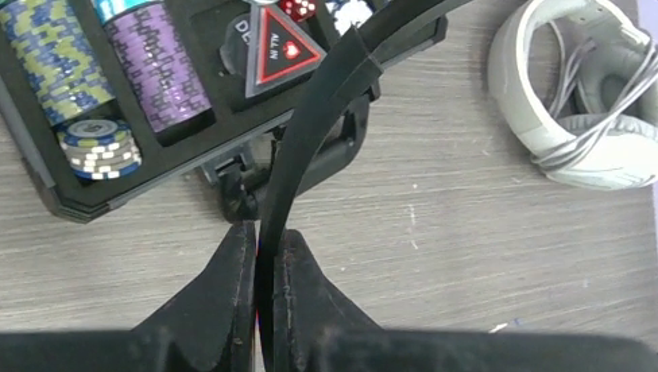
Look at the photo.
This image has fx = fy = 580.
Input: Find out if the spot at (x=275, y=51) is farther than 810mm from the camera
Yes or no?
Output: no
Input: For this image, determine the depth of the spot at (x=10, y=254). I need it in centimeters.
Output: 33.4cm
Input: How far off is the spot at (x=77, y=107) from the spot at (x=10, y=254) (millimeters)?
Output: 108mm
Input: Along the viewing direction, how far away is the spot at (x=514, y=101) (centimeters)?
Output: 54.4cm
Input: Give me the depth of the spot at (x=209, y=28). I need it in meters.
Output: 0.370m
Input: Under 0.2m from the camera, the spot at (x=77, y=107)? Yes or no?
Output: no
